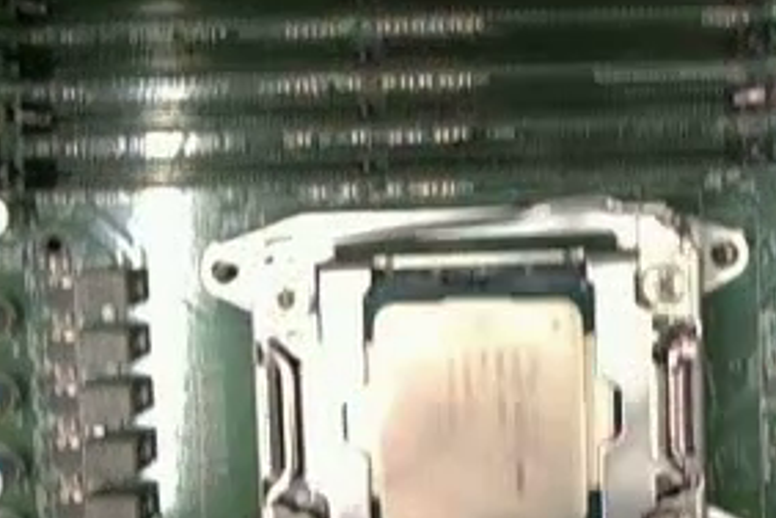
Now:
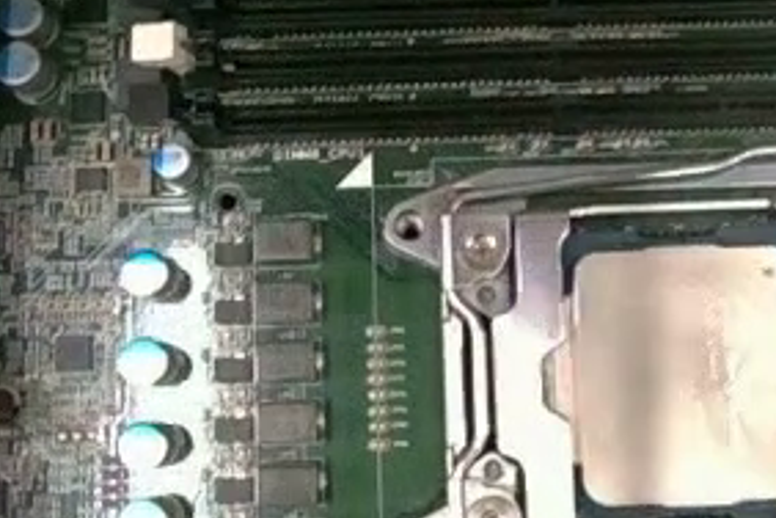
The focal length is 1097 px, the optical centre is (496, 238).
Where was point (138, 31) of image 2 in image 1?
out of view
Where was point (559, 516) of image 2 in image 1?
out of view
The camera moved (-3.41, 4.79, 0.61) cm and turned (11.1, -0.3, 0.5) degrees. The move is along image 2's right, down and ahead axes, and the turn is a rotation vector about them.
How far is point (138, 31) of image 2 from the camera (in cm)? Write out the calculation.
Same point in image 1: out of view, so can't triangulate
Depth ≈ 17.9 cm
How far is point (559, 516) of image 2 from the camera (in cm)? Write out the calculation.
Same point in image 1: out of view, so can't triangulate
Depth ≈ 18.1 cm
